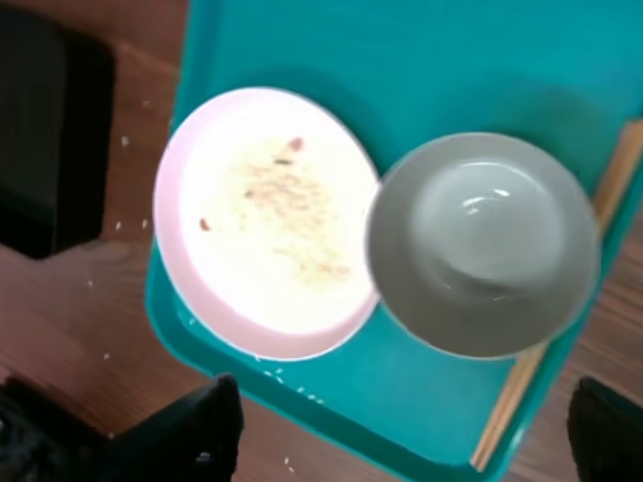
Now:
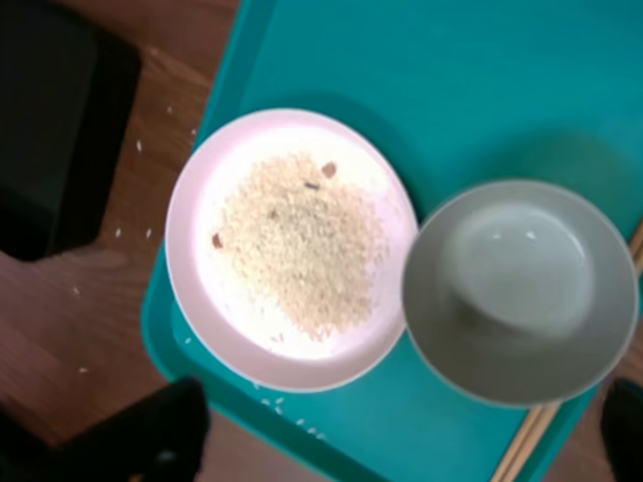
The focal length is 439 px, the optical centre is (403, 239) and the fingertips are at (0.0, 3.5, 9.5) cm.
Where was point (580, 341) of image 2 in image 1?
[553, 290]
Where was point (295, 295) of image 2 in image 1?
[279, 269]
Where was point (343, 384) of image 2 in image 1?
[329, 350]
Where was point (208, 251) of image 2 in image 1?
[196, 234]
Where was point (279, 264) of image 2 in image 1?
[261, 241]
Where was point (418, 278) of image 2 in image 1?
[385, 245]
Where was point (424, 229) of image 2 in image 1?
[381, 194]
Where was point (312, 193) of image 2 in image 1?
[282, 168]
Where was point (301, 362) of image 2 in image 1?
[291, 333]
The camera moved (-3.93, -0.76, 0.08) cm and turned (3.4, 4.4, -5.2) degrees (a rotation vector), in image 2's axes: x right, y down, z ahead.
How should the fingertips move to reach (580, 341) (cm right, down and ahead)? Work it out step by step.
Same point in image 1: (553, 290)
Lens distortion: small
With the camera's turn undone = (553, 290) rotated by (-3.4, -4.4, 5.2) degrees = (511, 327)
Shift in x = 511 - 580 = -69 px
Pixels from centre = 511 - 403 = 108 px
Depth = (focal length * move right - pixels from centre * move ahead) / shift = (439 * (-3.93) - 108 * 0.08) / (-69) = (-1725.27 - 8.64) / (-69) = -1733.91 / (-69) = 25.1 cm
Right of the camera = (x - centre x) * depth / focal length = (580 - 403) * 25.1 / 439 = 10.1 cm
Down from the camera = (y - centre y) * depth / focal length = (341 - 239) * 25.1 / 439 = 5.8 cm
Offset = (right, down, depth) - fingertips = (10.1, 5.8, 25.1) - (0.0, 3.5, 9.5) = (10.1, 2.3, 15.6) cm
Between the fingers? no
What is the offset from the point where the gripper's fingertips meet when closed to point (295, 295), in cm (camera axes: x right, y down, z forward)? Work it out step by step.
Same point in image 1: (279, 269)
Lens distortion: small
With the camera's turn undone = (279, 269) rotated by (-3.4, -4.4, 5.2) degrees = (237, 283)
Shift in x = 237 - 295 = -58 px
Pixels from centre = 237 - 403 = -166 px
Depth = (focal length * move right - pixels from centre * move ahead) / shift = (439 * (-3.93) - (-166) * 0.08) / (-58) = (-1725.27 - (-13.28)) / (-58) = -1711.99 / (-58) = 29.5 cm
Right of the camera = (x - centre x) * depth / focal length = (295 - 403) * 29.5 / 439 = -7.3 cm
Down from the camera = (y - centre y) * depth / focal length = (295 - 239) * 29.5 / 439 = 3.8 cm
Offset = (right, down, depth) - fingertips = (-7.3, 3.8, 29.5) - (0.0, 3.5, 9.5) = (-7.3, 0.3, 20.0) cm
Between the fingers? no
